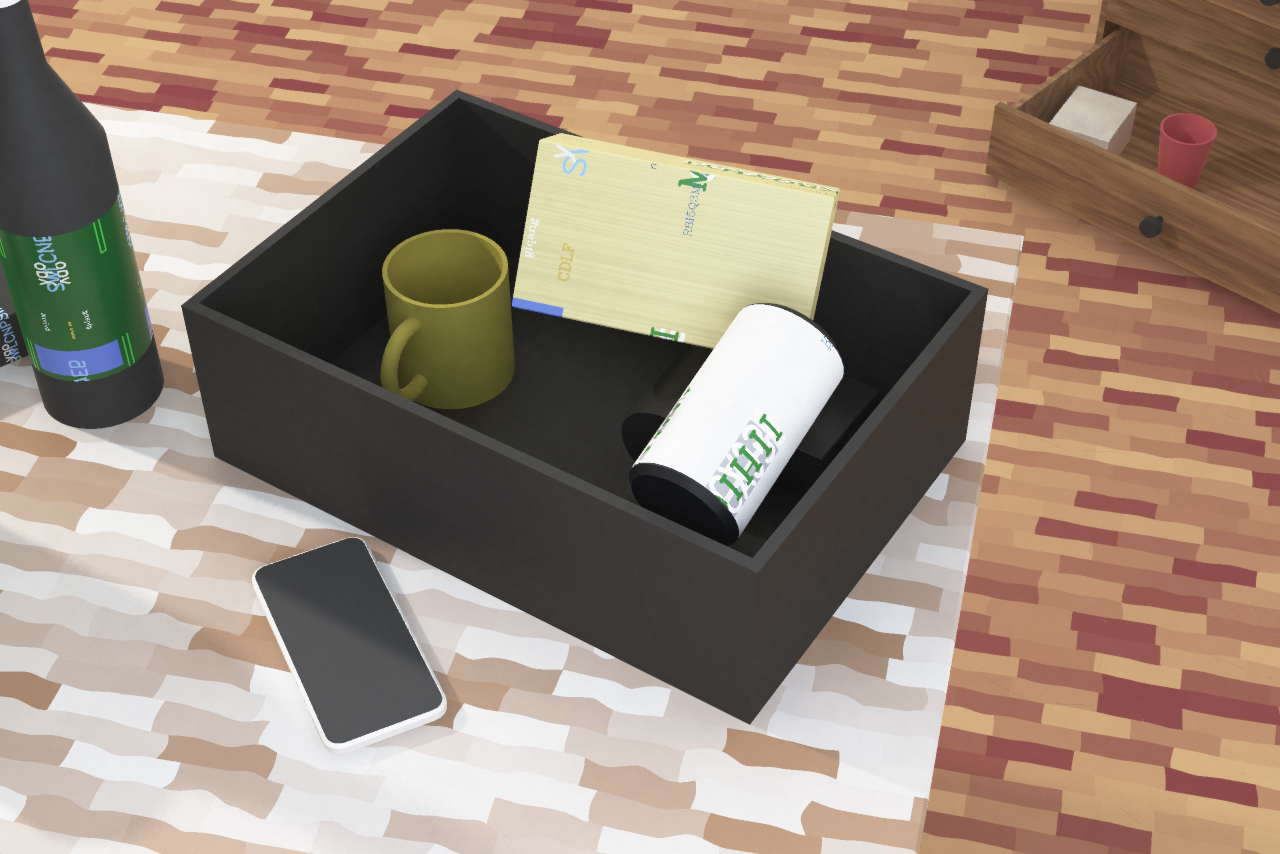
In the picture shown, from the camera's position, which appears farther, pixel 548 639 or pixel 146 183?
pixel 146 183

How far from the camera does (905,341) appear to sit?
115.2 cm

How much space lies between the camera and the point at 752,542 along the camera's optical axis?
3.667ft

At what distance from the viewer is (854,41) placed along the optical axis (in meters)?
2.775

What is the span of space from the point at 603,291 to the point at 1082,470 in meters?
1.179

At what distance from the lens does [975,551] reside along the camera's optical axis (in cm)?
204.6

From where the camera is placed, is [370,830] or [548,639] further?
[548,639]

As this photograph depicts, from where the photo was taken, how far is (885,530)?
110.7cm

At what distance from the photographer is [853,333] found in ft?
3.845

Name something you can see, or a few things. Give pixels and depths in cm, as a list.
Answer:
- mug [448, 336]: 116.1 cm
- can [738, 422]: 98.3 cm

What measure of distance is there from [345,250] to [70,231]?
0.576 ft

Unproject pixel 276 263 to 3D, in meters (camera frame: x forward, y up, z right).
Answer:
(1.145, 0.097, -0.216)

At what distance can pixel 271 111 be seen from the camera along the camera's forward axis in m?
2.656

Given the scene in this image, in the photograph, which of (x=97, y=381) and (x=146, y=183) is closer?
(x=97, y=381)

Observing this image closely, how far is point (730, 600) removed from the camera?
969mm

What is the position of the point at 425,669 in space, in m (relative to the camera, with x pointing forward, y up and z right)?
(1.044, -0.131, -0.116)

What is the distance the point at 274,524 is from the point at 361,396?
0.132m

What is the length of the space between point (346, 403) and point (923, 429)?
0.325 meters
